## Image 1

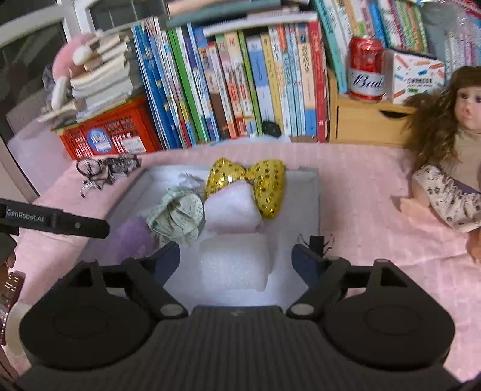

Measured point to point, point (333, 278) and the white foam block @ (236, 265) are 5.2 inches apart.
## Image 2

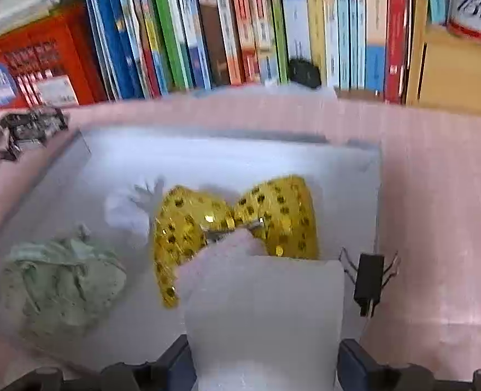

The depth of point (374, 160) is 12.5 inches.
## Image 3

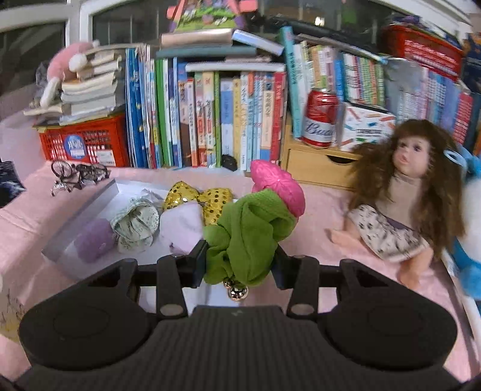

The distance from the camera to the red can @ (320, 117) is 15.3 inches.
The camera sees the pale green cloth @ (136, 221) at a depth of 11.8 inches.
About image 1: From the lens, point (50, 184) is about 20.1 inches away.
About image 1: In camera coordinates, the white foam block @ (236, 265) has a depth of 7.7 inches.
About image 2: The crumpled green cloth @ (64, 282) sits 9.1 inches from the camera.
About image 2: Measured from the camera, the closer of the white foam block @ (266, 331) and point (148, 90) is the white foam block @ (266, 331).
